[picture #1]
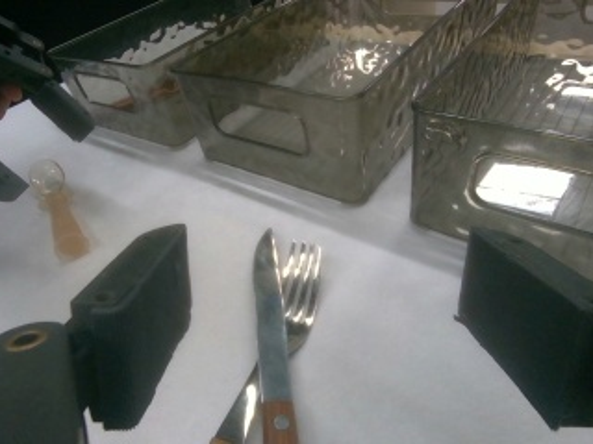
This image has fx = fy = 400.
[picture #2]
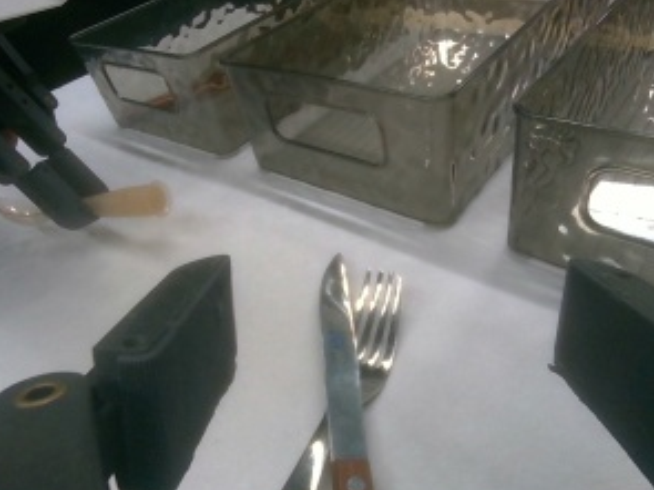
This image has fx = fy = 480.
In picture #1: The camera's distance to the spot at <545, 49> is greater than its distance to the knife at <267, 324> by 16.8 cm.
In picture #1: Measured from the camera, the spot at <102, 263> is 25.9 cm away.
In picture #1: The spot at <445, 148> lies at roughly 19.4 cm from the camera.
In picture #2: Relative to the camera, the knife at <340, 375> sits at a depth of 19.5 cm.
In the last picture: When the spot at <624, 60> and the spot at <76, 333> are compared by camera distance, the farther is the spot at <624, 60>.
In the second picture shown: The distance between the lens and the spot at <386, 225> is 27.1 cm.
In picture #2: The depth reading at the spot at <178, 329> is 7.0 cm.
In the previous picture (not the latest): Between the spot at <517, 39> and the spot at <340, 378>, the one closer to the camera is the spot at <340, 378>.
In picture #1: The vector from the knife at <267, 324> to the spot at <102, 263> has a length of 13.0 cm.
